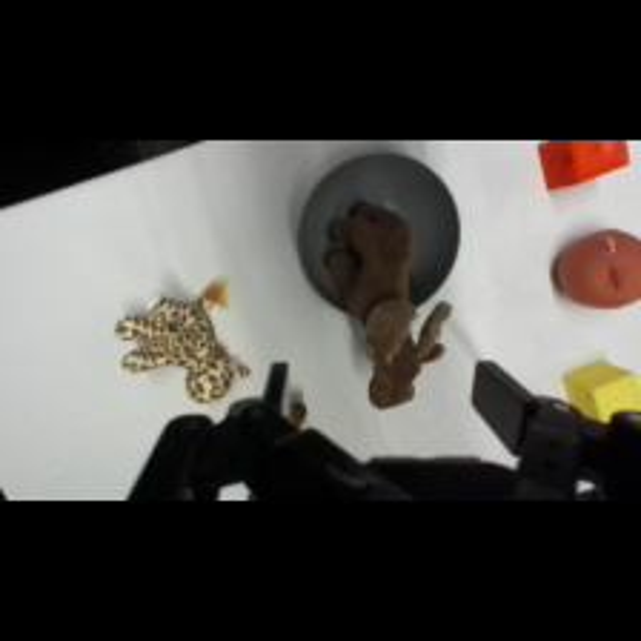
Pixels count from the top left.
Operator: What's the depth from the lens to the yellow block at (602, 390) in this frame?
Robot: About 0.434 m.
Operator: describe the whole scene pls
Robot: A black gripper hangs over a white surface, its two fingers apart. A brown stuffed animal lies partly in a round dark grey bowl, with a spotted giraffe-like plush off to the left. Along the right side are a red-orange blocky item, a rounded reddish object and a yellow block.
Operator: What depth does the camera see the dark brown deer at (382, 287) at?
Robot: About 0.360 m.
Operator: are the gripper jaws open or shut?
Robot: open
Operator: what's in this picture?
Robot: A robot gripper over a white table with a brown antlered plush toy in a dark grey bowl, a spotted plush toy, and some red and yellow items.
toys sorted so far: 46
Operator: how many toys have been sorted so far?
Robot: 46 toys
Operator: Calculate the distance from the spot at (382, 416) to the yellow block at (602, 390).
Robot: About 0.276 m.
